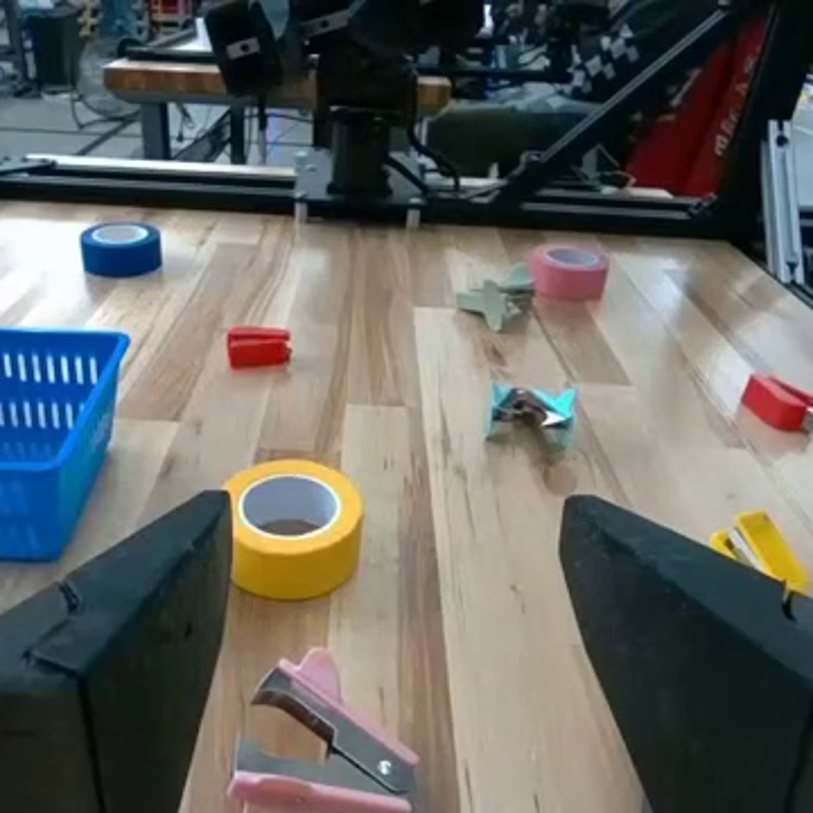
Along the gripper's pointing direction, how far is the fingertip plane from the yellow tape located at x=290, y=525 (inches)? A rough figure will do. About 7 in along the axis.
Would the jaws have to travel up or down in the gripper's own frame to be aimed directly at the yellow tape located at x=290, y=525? Move the gripper down.
